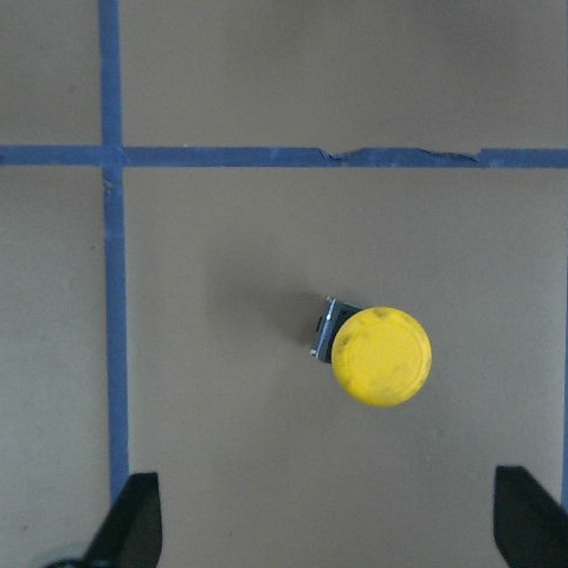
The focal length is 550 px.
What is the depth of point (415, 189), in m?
0.28
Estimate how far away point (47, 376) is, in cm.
28.1
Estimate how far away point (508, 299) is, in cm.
29.1
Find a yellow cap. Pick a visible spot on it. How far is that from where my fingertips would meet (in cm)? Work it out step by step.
Where the fingertips would meet: pixel (324, 486), depth ~ 16.0 cm
Yellow cap: pixel (381, 355), depth ~ 20.9 cm
Forward = object depth - fingertip depth = 20.9 - 16.0 = 4.9 cm
Right of the fingertips ~ 2.5 cm
Down from the fingertips ~ -3.1 cm
Distance = sqrt(forward**2 + right**2 + down**2) = sqrt(4.9**2 + 2.5**2 + (-3.1)**2) = 6.3 cm
